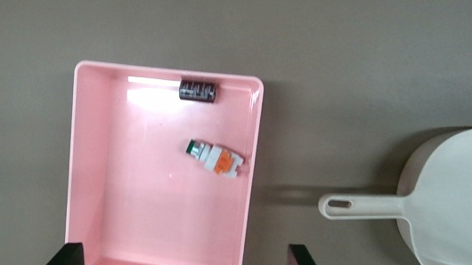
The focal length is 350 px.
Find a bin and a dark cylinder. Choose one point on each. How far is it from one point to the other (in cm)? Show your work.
Bin: pixel (89, 183), depth ≈ 51.1 cm
Dark cylinder: pixel (197, 90), depth ≈ 50.5 cm
Difference in the image plane ≈ 21.1 cm
Depth difference = 51.1 - 50.5 = 0.6 cm
Total distance = √(difference in the image plane² + depth difference²) = √(21.1² + 0.6²) = 21.1 cm
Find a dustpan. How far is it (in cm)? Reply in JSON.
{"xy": [449, 215], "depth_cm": 50.8}
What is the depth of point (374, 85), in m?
0.508
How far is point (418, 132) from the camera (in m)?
0.508
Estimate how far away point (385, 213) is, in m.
0.468
